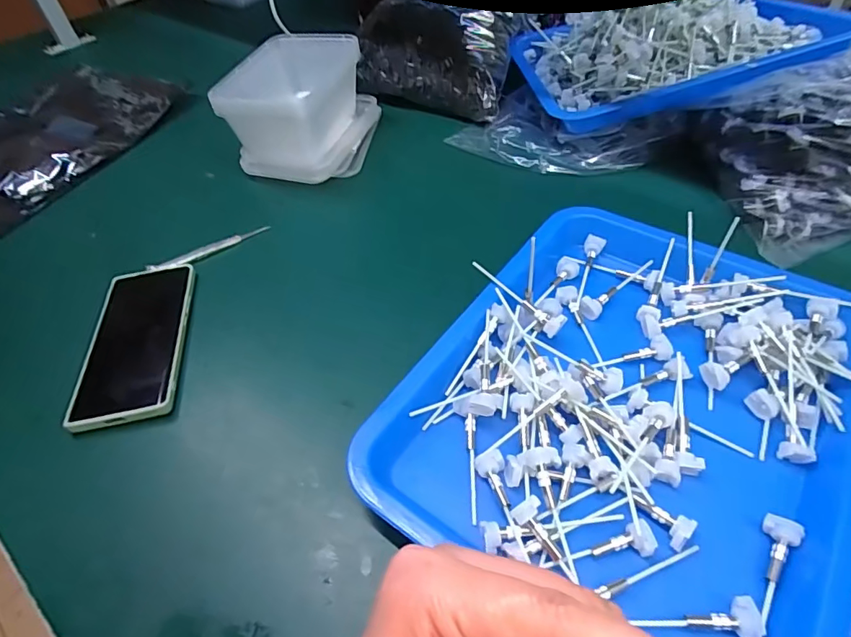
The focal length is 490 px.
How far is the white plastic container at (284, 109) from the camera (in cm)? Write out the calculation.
Edge pixels: (212, 109), (381, 109)
Actual size across the line of sight ≈ 19.8 cm
Size in the image = 381 - 212 = 169 px
Depth = focal length * actual size / size in the image = 490 * 19.8 / 169 = 57.4 cm
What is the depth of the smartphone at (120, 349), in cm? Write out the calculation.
Edge pixels: (191, 265), (64, 428)
Actual size across the line of sight ≈ 17.0 cm
Size in the image = sqrt((191 - 64)^2 + (428 - 265)^2) = 207 px
Depth = focal length * actual size / size in the image = 490 * 17.0 / 207 = 40.2 cm
